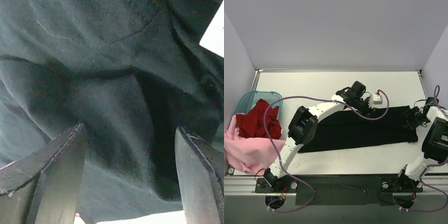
[request] Looking at this photo, what's the depth of the point at x=198, y=110?
[reply] I'd estimate 14.3 cm.
[request] What's the camera depth reading for the point at x=124, y=75?
[reply] Estimated at 14.7 cm.
[request] Work out how far the point at x=202, y=177 is from the point at x=117, y=101.
[reply] Close to 7.0 cm.
[request] How far are the point at x=82, y=9 and the point at x=123, y=199 from each other?
[reply] roughly 32.5 cm
[request] Say the depth of the point at x=123, y=199.
[reply] I'd estimate 39.8 cm.
[request] Camera-to-point at x=117, y=101 range?
[reply] 14.8 cm from the camera.
[request] Check whether the point at x=202, y=177 lies at a greater depth than the point at x=128, y=135. Return a boolean.
[reply] False
